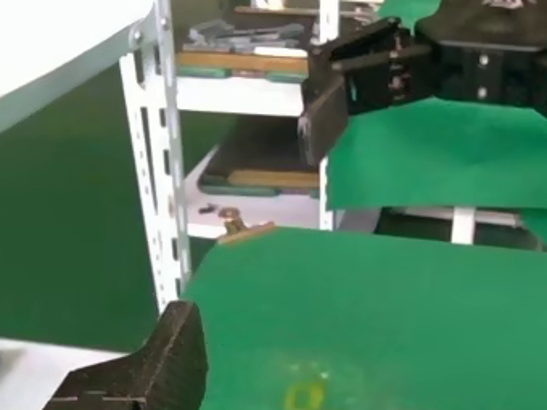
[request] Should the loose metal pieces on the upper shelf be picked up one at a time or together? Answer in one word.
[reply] Individually
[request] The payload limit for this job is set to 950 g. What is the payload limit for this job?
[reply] The payload limit is 950 g.
[request] Camera-to-point at (47, 311) range?
[reply] 193.8 centimetres
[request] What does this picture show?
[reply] It shows a white metal shelving unit with trays and metal parts on its shelves, green sheets in front of it, and dark gripper parts at the edges of the view.
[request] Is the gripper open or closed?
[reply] It looks open.
